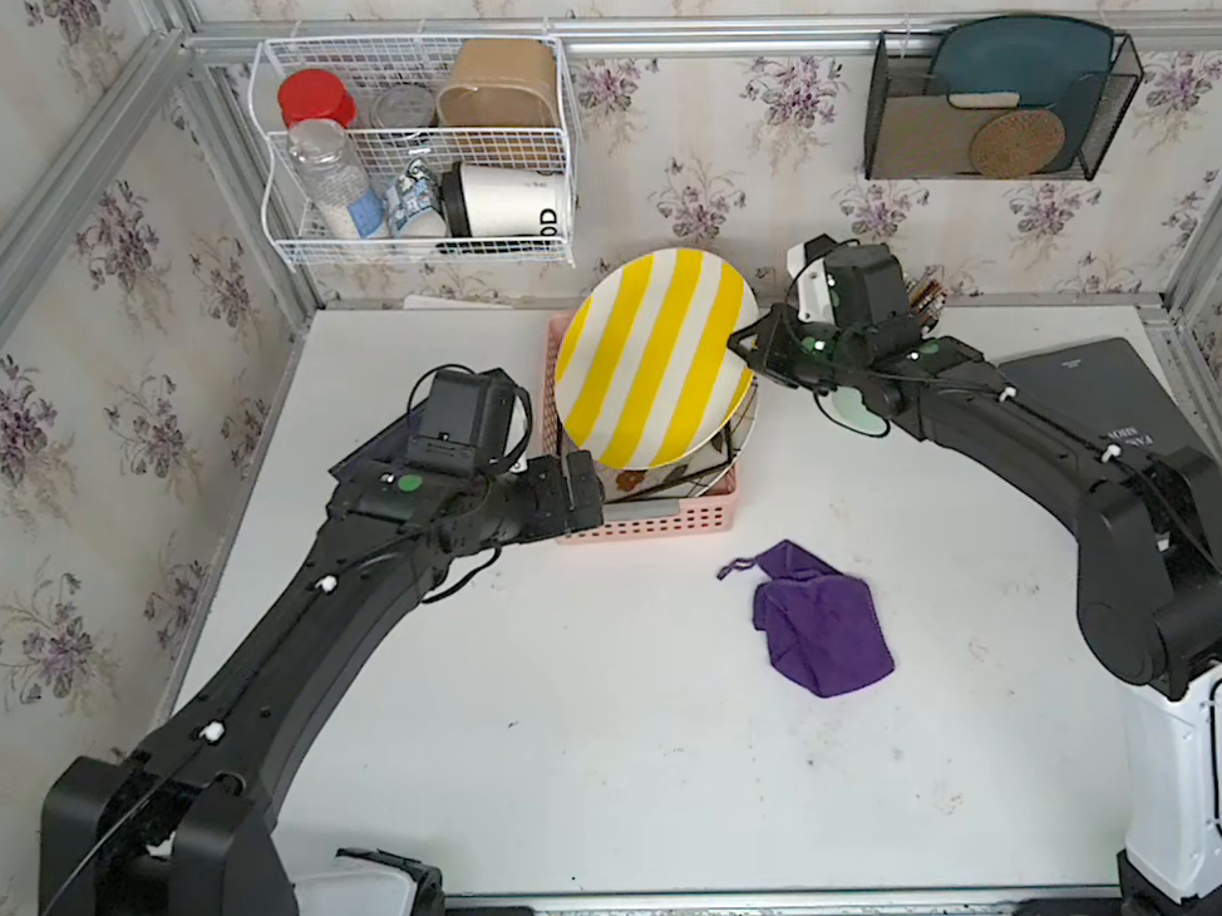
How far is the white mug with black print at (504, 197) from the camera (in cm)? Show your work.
Edge pixels: (440, 197), (567, 197)
Real span ≈ 12.7 cm
Span in the image = 567 - 440 = 127 px
Focal length ≈ 920 px
Depth = focal length · real span / span in the image = 920 · 12.7 / 127 = 92.0 cm
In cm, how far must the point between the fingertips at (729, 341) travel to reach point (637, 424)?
13.1
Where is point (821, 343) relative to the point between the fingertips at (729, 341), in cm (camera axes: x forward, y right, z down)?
-11.5, 8.1, 0.7
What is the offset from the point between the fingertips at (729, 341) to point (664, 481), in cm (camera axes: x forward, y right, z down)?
3.1, -6.9, 14.6
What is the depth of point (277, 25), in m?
0.964
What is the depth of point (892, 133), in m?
0.970
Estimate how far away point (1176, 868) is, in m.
0.628
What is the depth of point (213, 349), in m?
1.067
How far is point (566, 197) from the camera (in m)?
0.956
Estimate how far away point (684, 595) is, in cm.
97.6
